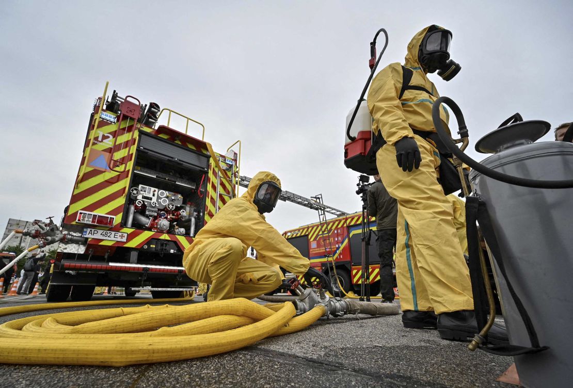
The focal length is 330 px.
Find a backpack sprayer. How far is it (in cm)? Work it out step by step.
Location: (363, 124)
Edge pixels: (357, 171), (378, 30)
Size in pixels = √((378 - 357)² + (171 - 30)²) = 143 px
Actual size ≈ 84.5 cm
Depth = focal length · actual size / size in pixels = 330 · 84.5 / 143 = 195.0 cm
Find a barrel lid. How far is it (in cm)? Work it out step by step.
Location: (512, 135)
Edge pixels: (475, 147), (550, 124)
Size in pixels = √((550 - 475)² + (147 - 124)²) = 78 px
Actual size ≈ 21.4 cm
Depth = focal length · actual size / size in pixels = 330 · 21.4 / 78 = 90.5 cm
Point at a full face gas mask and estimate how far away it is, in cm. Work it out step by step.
Location: (438, 53)
Edge pixels: (429, 29), (447, 80)
Size in pixels = √((447 - 429)² + (80 - 29)²) = 54 px
Actual size ≈ 29.9 cm
Depth = focal length · actual size / size in pixels = 330 · 29.9 / 54 = 182.7 cm
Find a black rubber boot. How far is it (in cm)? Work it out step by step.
Location: (467, 327)
Edge pixels: (438, 321), (508, 338)
Size in pixels = √((508 - 438)² + (338 - 321)²) = 72 px
Actual size ≈ 27.7 cm
Depth = focal length · actual size / size in pixels = 330 · 27.7 / 72 = 127.0 cm
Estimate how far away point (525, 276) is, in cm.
83.0
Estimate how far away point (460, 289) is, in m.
1.297
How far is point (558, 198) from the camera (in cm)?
81.1
